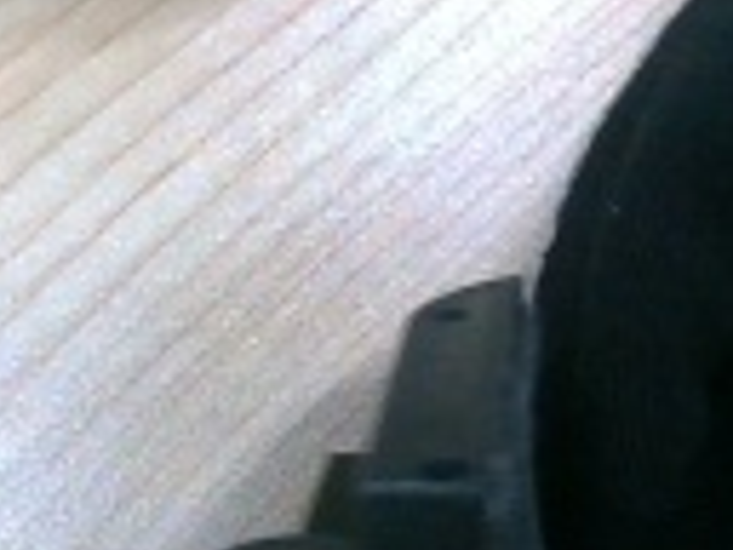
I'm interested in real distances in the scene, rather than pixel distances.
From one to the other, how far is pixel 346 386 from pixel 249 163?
0.084 ft

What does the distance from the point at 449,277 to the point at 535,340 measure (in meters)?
0.02

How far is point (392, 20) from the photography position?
13.3 cm

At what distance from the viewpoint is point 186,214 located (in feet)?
0.41

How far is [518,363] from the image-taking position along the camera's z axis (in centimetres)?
8.8

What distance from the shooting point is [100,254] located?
0.12m

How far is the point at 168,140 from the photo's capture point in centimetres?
12.8

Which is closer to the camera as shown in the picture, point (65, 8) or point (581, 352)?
point (581, 352)

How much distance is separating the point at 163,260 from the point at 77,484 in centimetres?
2.3

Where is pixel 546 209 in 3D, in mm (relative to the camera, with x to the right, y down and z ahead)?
(18, -6, 123)

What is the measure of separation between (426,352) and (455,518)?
0.064ft

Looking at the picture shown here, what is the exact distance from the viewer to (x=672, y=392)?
0.10m

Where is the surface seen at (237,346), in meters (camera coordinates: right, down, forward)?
(-0.011, 0.007, 0.118)

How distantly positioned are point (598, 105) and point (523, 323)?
0.04 metres

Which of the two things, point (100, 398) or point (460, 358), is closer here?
point (460, 358)

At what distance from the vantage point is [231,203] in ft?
0.41

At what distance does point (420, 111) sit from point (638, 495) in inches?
2.03

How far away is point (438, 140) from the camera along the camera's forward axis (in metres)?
0.13

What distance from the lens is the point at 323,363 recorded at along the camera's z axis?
0.12m

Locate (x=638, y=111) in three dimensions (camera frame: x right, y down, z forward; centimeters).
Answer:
(2.5, -1.5, 11.4)
